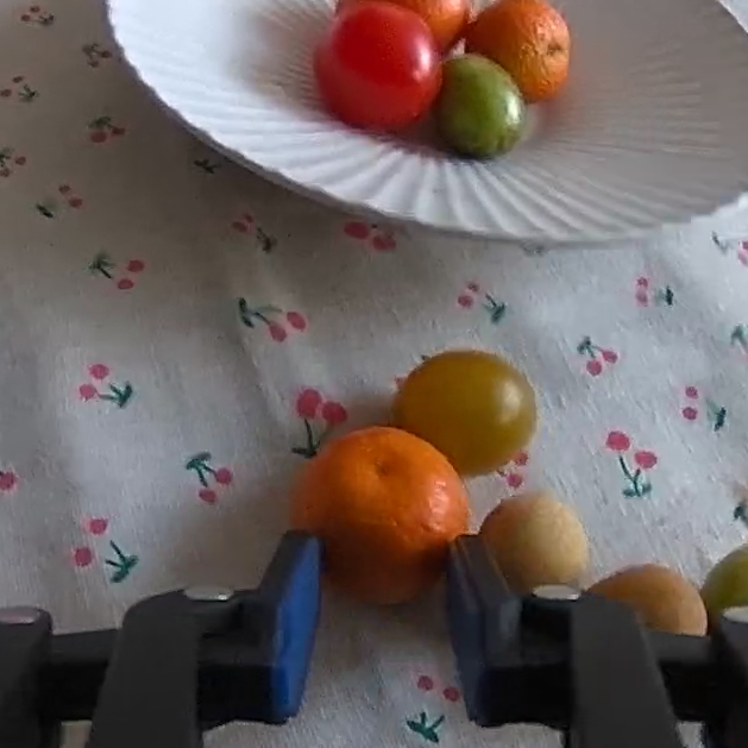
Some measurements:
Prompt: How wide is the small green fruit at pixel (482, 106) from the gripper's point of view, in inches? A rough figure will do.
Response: 1 inch

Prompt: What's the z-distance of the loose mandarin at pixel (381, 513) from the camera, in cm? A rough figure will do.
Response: 16 centimeters

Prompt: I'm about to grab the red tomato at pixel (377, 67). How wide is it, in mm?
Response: 37 millimeters

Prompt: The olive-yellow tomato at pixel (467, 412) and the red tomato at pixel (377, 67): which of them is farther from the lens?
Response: the red tomato

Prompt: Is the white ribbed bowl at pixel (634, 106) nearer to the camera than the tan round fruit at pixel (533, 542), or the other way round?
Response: the tan round fruit

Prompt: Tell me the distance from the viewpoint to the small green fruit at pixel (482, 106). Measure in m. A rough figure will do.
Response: 0.25 meters

